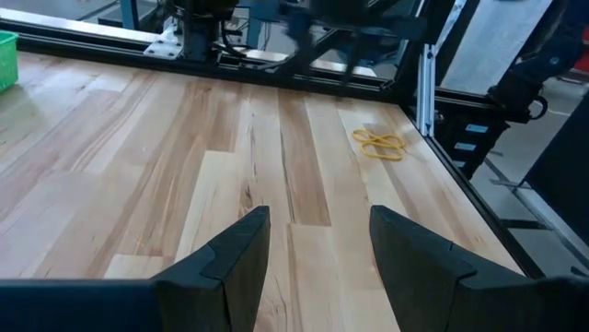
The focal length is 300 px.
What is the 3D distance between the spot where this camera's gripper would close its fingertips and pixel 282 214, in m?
0.178

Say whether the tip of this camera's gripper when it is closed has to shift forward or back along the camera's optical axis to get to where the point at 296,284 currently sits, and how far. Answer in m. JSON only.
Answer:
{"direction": "forward", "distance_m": 0.119}

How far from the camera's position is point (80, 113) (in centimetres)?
35.0

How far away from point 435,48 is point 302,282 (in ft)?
1.464

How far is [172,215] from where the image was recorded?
25.9 centimetres

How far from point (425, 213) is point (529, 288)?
302mm

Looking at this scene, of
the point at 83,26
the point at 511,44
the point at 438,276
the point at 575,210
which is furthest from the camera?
the point at 511,44

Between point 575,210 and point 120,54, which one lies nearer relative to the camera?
point 120,54

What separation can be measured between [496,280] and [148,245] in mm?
236

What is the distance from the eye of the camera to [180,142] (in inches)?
13.50

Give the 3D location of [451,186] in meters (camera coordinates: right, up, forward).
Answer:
(0.195, -0.023, 0.374)

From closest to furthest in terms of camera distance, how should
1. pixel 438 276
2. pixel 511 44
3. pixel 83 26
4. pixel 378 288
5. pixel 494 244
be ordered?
pixel 438 276, pixel 378 288, pixel 494 244, pixel 83 26, pixel 511 44

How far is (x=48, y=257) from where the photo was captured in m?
0.210

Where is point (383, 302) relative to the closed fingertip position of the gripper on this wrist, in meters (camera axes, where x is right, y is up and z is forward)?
(0.057, -0.084, 0.121)

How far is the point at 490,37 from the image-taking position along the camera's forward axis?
228.3 centimetres

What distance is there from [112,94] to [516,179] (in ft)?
8.220

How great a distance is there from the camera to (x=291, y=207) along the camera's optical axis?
29.3 cm

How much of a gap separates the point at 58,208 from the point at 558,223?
7.583ft

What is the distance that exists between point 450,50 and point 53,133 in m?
2.983

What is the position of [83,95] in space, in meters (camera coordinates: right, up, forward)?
(-0.277, 0.095, 0.384)

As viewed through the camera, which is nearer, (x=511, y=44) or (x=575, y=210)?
(x=575, y=210)

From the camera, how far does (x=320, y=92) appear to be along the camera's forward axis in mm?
525

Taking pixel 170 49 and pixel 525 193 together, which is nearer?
pixel 170 49

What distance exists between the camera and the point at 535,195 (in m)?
1.973

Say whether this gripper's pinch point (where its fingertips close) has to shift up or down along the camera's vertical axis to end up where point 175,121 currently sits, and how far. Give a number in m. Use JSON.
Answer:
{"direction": "up", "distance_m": 0.079}

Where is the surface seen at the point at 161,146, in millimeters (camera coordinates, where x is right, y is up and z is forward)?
(-151, 25, 332)

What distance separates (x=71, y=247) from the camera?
218mm
